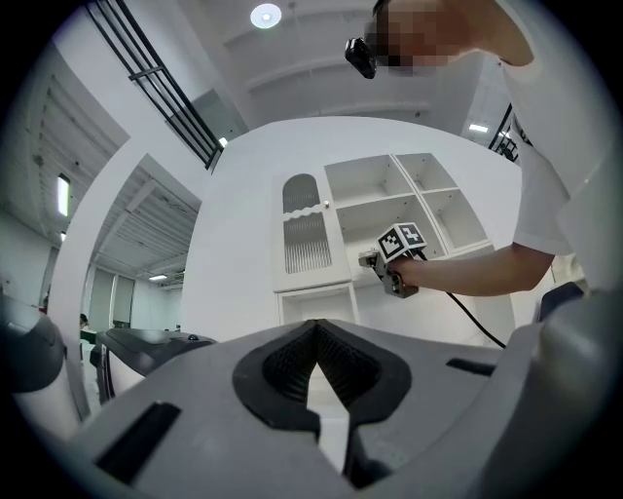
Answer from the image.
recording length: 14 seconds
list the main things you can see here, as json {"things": ["white cabinet with a ribbed panel door", "open shelves", "person in a white top", "handheld device with a marker cube", "black cable", "black and grey gripper", "ceiling lights", "black metal bars", "white wall"]}
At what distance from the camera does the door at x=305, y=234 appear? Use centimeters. The range from the camera to the door at x=305, y=234 is 60.5 cm.
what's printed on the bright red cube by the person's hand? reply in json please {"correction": "the cube isn't red, it's black and white", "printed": "square black and white marker patterns"}
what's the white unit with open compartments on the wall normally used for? storing or displaying things
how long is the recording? 14 seconds
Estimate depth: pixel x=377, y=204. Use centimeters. The camera sees pixel x=377, y=204 at a depth of 63.3 cm.
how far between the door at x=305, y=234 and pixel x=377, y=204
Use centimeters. The segment joining the door at x=305, y=234 and pixel x=377, y=204 has a length of 36.2 cm.
